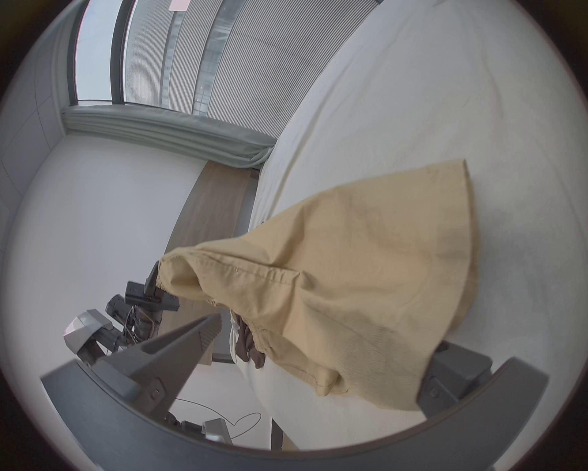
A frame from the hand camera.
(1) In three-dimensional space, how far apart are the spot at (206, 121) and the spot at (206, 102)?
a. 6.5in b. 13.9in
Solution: a.
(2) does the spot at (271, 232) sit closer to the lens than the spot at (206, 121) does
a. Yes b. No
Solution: a.
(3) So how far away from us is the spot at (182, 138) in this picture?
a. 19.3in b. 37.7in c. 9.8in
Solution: b.
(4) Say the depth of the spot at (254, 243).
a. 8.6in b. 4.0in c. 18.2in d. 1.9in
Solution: a.
